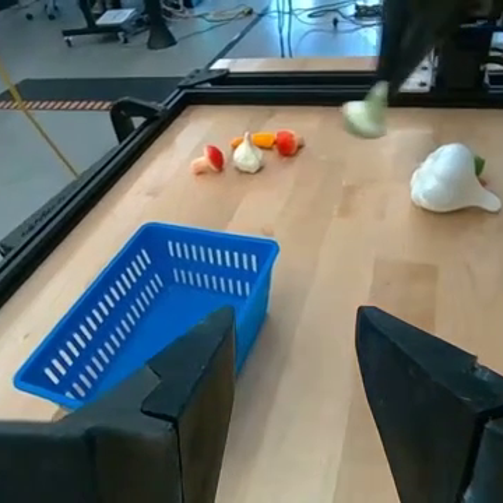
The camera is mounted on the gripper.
TCP lateral offset to the blue basket at x=146, y=303: Left: 9.7 centimeters
TCP to the blue basket at x=146, y=303 along tool axis: 22.1 centimeters
